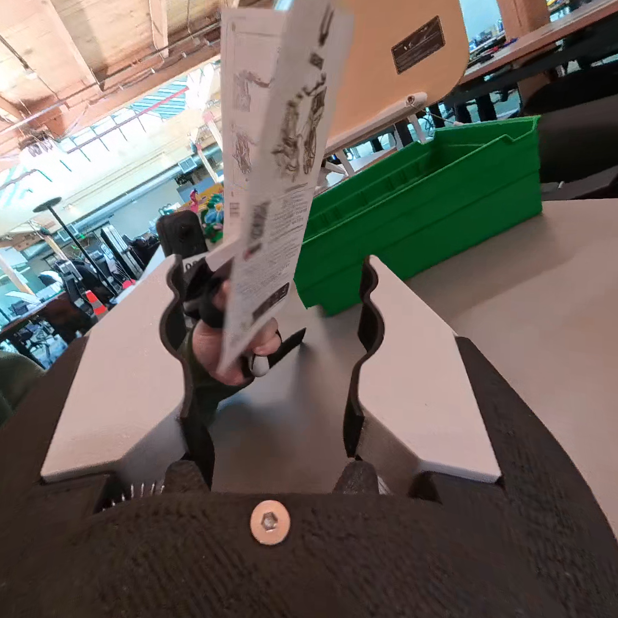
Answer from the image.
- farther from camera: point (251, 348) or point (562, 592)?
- Point (251, 348).
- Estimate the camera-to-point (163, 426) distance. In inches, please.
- 2.6 in.
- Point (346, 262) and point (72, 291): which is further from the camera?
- Point (72, 291).
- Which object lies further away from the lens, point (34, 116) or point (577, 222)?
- Point (34, 116).
